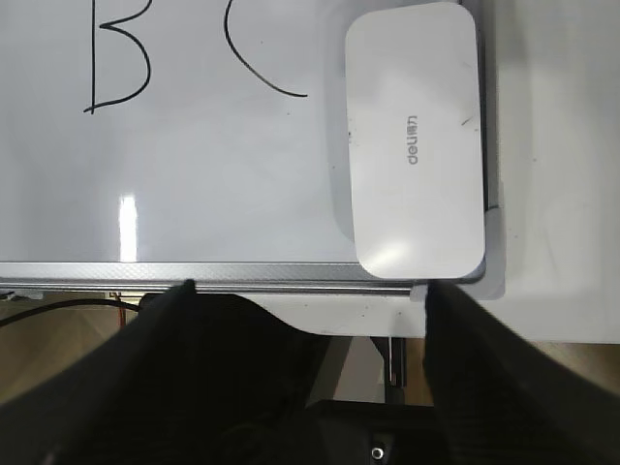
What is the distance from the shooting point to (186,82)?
0.28 m

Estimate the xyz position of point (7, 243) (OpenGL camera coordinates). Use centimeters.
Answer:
(-19.6, -1.8, -30.7)

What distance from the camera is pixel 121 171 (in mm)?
290

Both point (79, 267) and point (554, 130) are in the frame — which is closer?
point (554, 130)

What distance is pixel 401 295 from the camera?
0.26 meters

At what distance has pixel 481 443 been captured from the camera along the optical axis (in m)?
0.09

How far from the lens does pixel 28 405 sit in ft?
0.23

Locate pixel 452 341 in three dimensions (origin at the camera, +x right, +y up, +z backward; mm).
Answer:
(30, -27, -103)

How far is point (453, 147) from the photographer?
0.22m

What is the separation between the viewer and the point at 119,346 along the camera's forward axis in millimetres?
88

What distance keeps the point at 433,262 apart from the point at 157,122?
0.18 m

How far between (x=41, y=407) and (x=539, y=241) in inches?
9.61

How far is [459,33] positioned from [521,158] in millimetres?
75

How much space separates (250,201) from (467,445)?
20.0cm

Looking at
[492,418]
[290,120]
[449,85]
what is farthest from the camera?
[290,120]

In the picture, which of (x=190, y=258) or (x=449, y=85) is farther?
(x=190, y=258)

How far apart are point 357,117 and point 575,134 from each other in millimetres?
115

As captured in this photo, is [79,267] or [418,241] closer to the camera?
[418,241]

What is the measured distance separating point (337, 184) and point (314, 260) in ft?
0.15

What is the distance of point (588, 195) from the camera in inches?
9.75

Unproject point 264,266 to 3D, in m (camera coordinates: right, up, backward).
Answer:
(-0.028, -0.030, -0.277)

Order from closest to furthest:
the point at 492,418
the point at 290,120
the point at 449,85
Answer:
1. the point at 492,418
2. the point at 449,85
3. the point at 290,120

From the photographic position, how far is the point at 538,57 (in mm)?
248
